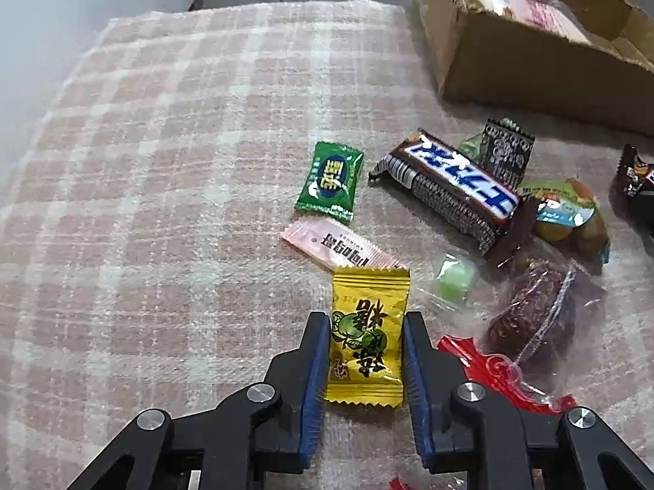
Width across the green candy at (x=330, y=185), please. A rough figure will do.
23 mm.

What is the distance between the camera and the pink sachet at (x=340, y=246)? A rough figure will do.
147 mm.

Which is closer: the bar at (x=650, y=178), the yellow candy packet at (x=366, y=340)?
The yellow candy packet.

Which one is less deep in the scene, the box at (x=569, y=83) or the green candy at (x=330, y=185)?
The green candy.

